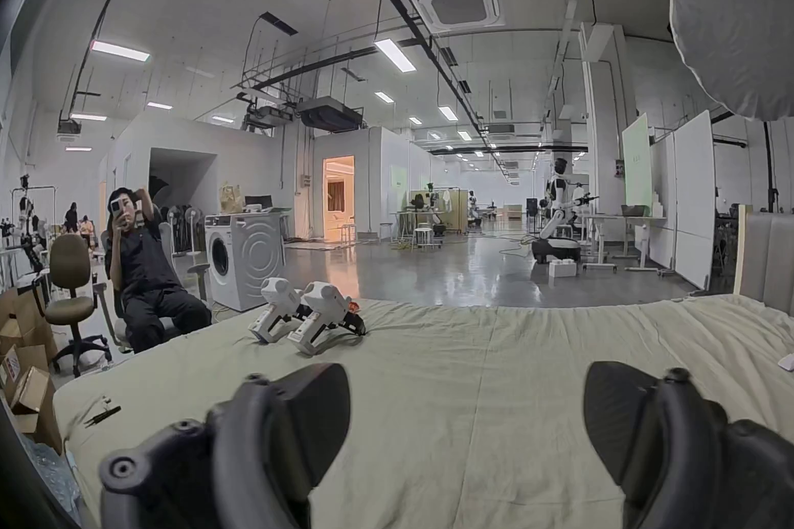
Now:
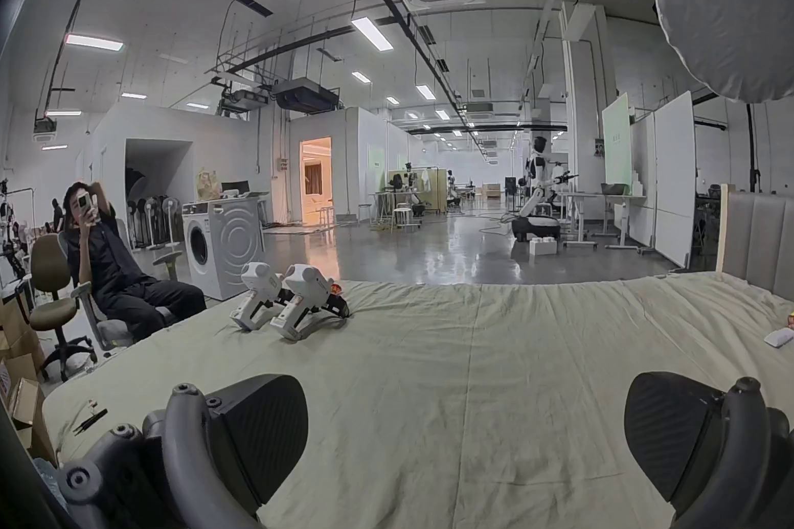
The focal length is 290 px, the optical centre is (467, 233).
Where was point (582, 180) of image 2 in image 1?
[602, 201]
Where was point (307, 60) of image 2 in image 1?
[331, 79]
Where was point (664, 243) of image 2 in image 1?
[684, 264]
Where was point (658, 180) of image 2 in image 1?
[678, 200]
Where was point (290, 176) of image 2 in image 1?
[313, 193]
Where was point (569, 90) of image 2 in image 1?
[589, 111]
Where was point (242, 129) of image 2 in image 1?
[267, 145]
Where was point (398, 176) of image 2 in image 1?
[419, 196]
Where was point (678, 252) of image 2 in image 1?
[698, 274]
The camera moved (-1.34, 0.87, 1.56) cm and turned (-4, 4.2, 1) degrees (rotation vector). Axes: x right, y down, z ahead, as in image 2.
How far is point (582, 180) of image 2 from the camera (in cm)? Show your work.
Same point in image 1: (602, 201)
Lens distortion: too large to triangulate
Estimated depth ≈ 531.3 cm
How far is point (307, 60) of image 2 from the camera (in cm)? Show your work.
Same point in image 1: (331, 79)
Lens distortion: too large to triangulate
Estimated depth ≈ 551.3 cm
